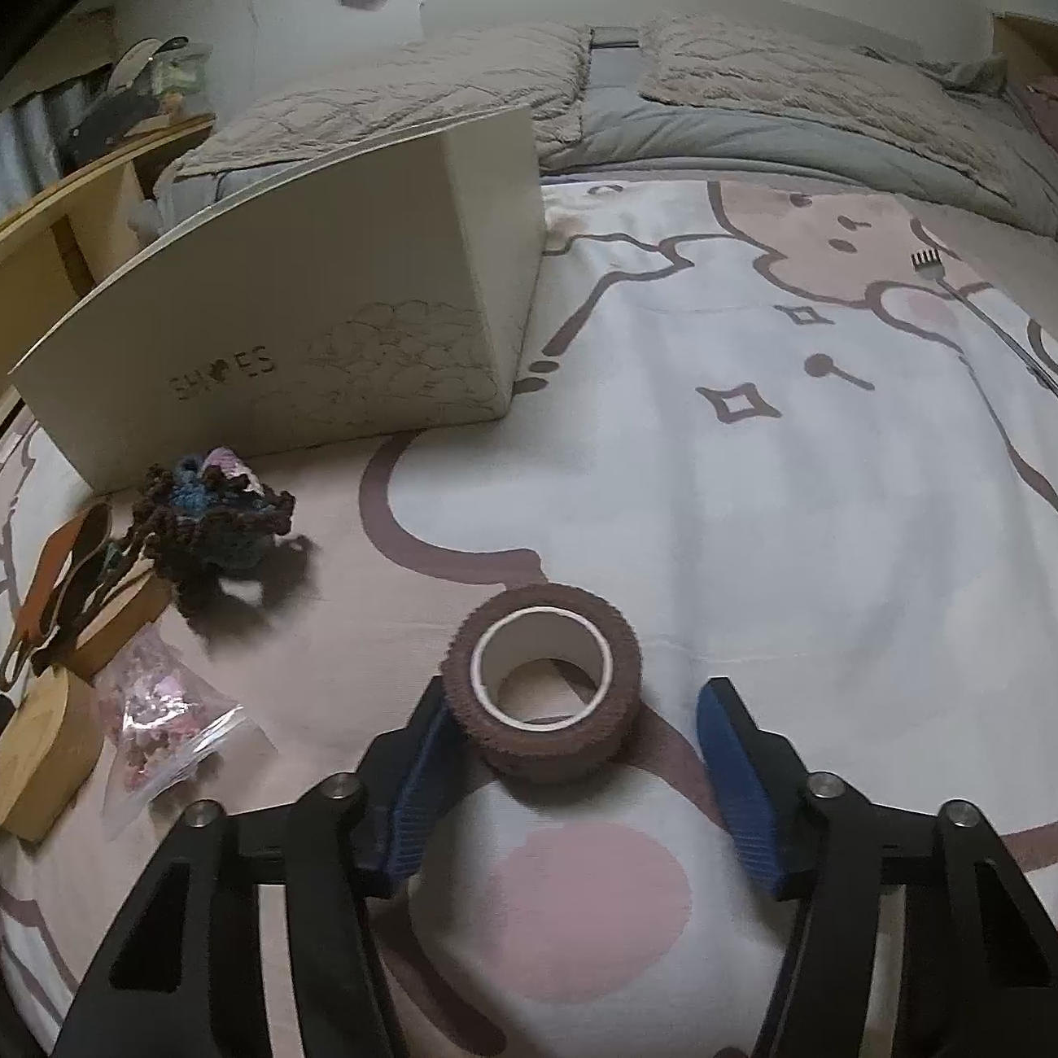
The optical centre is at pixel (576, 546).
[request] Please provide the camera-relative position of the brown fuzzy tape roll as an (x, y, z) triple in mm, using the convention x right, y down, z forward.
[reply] (-4, 14, 111)
